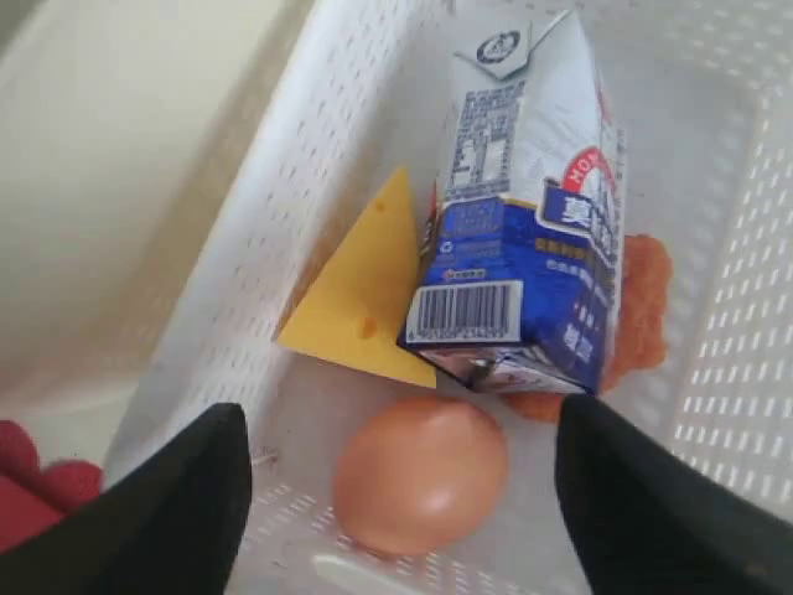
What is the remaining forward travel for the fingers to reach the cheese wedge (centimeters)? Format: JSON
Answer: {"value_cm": 7.3}
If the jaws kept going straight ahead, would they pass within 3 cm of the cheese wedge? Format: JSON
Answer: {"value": true}
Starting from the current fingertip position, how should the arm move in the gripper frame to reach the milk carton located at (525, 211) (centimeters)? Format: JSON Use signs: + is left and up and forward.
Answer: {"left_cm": -3.3, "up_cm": 3.4, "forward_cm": 5.1}
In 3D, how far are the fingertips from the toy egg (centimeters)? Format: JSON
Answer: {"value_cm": 5.4}
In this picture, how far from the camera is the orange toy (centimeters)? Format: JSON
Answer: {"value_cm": 19.2}
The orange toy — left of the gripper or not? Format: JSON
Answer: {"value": false}
